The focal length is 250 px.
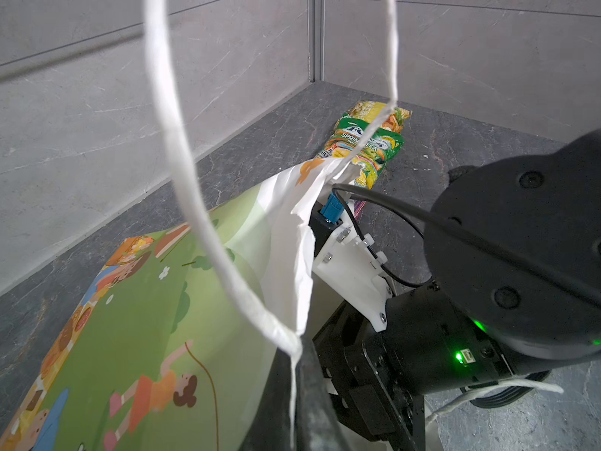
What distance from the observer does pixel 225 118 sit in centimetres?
57.5

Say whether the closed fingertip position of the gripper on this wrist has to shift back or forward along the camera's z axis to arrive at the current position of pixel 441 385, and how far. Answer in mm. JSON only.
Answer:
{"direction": "forward", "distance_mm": 54}

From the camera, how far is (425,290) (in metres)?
0.165

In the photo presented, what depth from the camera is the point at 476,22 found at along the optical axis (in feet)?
1.696

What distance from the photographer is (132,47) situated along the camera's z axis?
0.381 metres

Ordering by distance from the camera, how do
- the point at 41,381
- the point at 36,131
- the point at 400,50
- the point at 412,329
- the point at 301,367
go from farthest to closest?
1. the point at 400,50
2. the point at 36,131
3. the point at 41,381
4. the point at 412,329
5. the point at 301,367

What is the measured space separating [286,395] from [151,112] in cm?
51.4

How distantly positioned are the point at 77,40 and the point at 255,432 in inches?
19.21

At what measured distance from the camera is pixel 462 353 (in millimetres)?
140

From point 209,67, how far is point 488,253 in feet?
1.861

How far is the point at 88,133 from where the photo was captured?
38.1 cm

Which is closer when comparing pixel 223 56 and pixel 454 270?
pixel 454 270

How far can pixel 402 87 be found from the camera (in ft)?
2.208

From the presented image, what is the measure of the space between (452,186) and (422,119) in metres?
0.572

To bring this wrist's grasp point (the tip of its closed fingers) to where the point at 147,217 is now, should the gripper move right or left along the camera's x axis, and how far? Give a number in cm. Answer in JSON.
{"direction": "left", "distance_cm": 26.3}

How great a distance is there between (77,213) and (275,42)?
1.798 ft

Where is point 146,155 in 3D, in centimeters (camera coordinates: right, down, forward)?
(-29.1, -12.5, 46.5)

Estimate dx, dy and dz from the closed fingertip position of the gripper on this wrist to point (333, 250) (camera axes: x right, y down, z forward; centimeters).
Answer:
(2.5, -3.1, 7.9)

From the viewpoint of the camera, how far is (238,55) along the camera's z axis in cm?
53.8

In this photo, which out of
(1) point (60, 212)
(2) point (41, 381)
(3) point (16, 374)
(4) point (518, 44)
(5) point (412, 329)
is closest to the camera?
(5) point (412, 329)

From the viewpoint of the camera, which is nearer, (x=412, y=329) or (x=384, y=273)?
(x=412, y=329)

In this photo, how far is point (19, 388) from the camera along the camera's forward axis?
0.282 meters

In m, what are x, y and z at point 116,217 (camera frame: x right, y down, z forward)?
(-0.325, -0.015, 0.438)

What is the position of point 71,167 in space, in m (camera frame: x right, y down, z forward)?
(-0.356, -0.085, 0.382)

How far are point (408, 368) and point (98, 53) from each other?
51.6 cm

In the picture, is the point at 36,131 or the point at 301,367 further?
the point at 36,131

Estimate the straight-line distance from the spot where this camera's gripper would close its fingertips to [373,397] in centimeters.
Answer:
7.3
